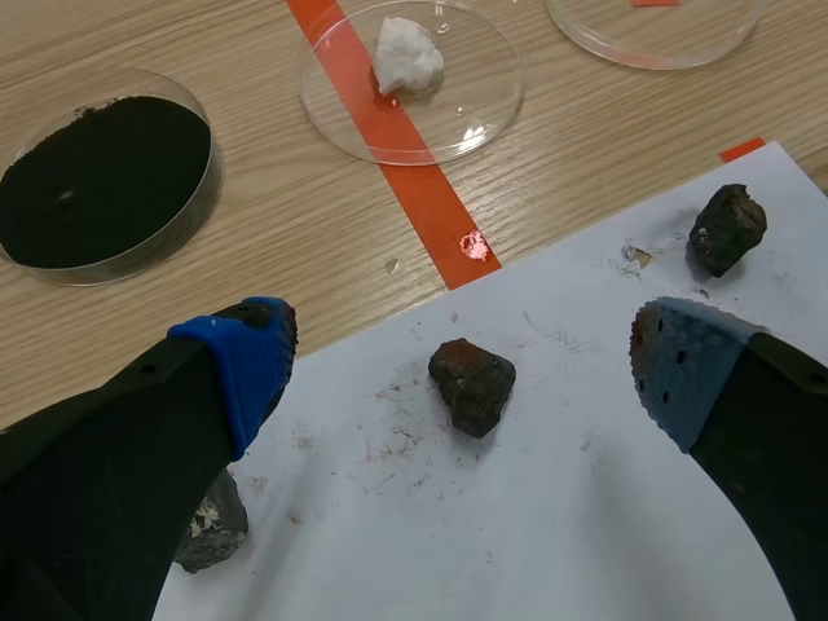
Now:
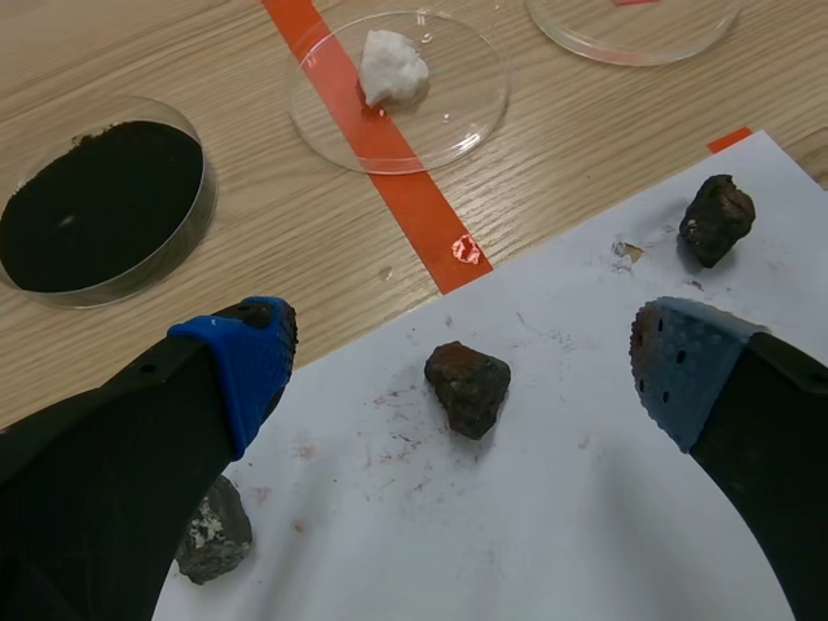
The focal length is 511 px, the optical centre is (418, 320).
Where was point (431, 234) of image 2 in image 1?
[440, 229]
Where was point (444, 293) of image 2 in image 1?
[451, 288]
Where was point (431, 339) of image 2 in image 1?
[436, 335]
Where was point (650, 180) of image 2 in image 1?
[661, 185]
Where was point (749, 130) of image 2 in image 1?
[762, 140]
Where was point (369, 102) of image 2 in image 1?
[382, 91]
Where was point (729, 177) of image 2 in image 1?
[743, 187]
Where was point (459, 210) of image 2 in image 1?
[469, 205]
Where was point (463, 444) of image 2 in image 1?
[465, 442]
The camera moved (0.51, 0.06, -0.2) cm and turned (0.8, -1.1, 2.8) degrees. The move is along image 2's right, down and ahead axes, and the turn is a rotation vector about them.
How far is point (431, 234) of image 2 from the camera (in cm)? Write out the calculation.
Match in image 1: (440, 229)
Lens distortion: small
Corrected for the turn = (440, 229) rotated by (-0.8, 1.1, -2.8) degrees = (445, 235)
Shift in x = 445 - 431 = 14 px
Pixels from centre = 445 - 418 = 27 px
Depth = (focal length · move right - pixels from centre · move ahead) / shift = (511 · 0.51 - 27 · (-0.2)) / 14 = (260.61 - (-5.4)) / 14 = 266.01 / 14 = 19.0 cm
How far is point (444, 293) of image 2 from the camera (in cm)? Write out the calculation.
Match in image 1: (451, 288)
Lens distortion: small
Corrected for the turn = (451, 288) rotated by (-0.8, 1.1, -2.8) degrees = (459, 293)
Shift in x = 459 - 444 = 15 px
Pixels from centre = 459 - 418 = 41 px
Depth = (focal length · move right - pixels from centre · move ahead) / shift = (511 · 0.51 - 41 · (-0.2)) / 15 = (260.61 - (-8.2)) / 15 = 268.81 / 15 = 17.9 cm
